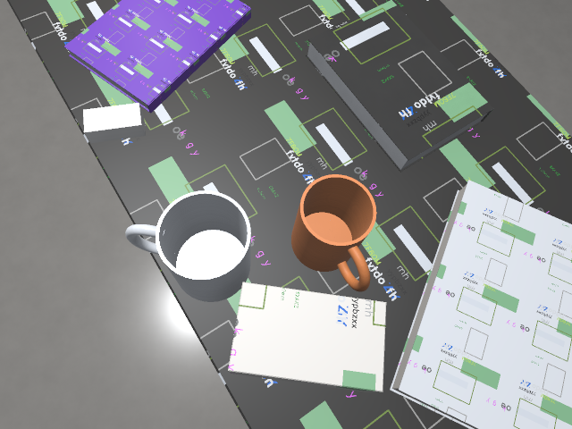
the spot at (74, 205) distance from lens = 49.3 inches
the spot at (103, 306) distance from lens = 45.5 inches
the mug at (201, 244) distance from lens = 18.3 inches
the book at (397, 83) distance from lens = 20.9 inches
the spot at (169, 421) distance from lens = 42.1 inches
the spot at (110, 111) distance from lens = 19.4 inches
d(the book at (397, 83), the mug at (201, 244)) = 11.8 inches
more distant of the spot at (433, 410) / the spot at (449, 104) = the spot at (449, 104)
